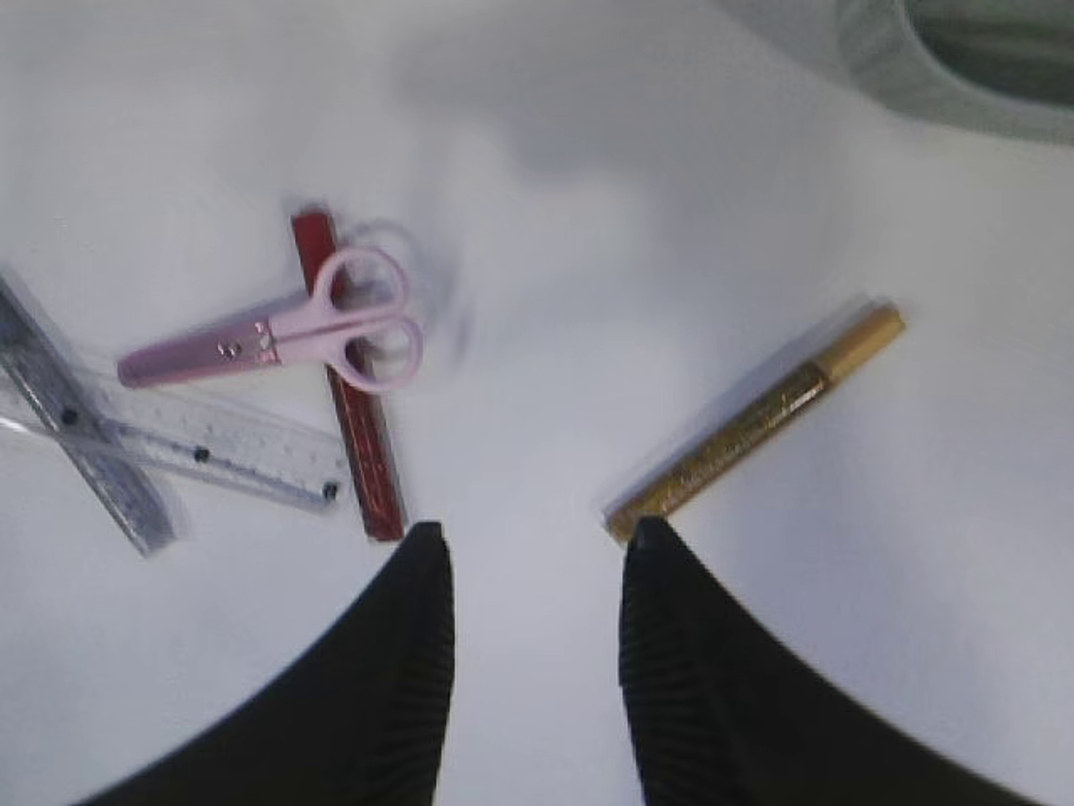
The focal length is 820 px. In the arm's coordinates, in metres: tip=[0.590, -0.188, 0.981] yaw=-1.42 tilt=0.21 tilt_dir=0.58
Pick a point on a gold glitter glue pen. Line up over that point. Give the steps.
Gold glitter glue pen: at (802, 387)
Where the gripper would land: (569, 321)
Gap right in the picture: about 0.084 m
Gap up in the picture: about -0.021 m
Picture right, in the arm's axes = (cos(yaw), sin(yaw)) = (cos(-1.42), sin(-1.42)) = (0.150, -0.989)
Picture up, in the arm's axes = (-sin(yaw), cos(yaw)) = (0.989, 0.150)
Move = gap right * picture right + gap up * picture up = 0.084 * (0.150, -0.989) + (-0.021) * (0.989, 0.150) = (-0.008, -0.086) m
Goal = tip + move = (0.590, -0.188) + (-0.008, -0.086) = (0.582, -0.274) m
Distance to move = sqrt((-0.008)^2 + (-0.086)^2) = 0.086 m
Already lined up (within 0.02 m)? 0.086 >= 0.02, so no
